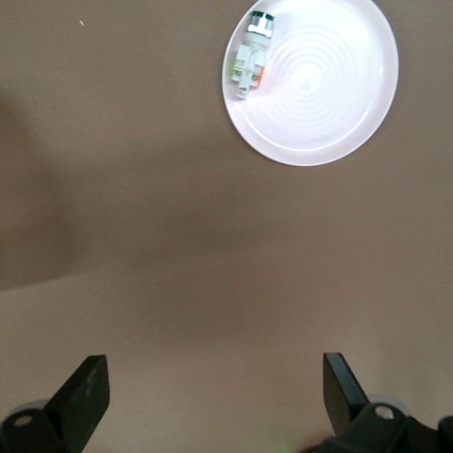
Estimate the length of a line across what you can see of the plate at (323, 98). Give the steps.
True size ≈ 18.7 cm
Edge pixels: (222, 83), (396, 83)
Size in the image = 396 - 222 = 174 px
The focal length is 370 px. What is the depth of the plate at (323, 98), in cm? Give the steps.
Distance from the camera = focal length * true size / size in the image = 370 * 18.7 / 174 = 39.8 cm
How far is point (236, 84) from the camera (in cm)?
39.2
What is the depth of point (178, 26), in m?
0.391
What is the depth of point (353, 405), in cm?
11.3
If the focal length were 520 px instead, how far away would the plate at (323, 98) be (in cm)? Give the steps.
Distance from the camera = focal length * true size / size in the image = 520 * 18.7 / 174 = 55.9 cm
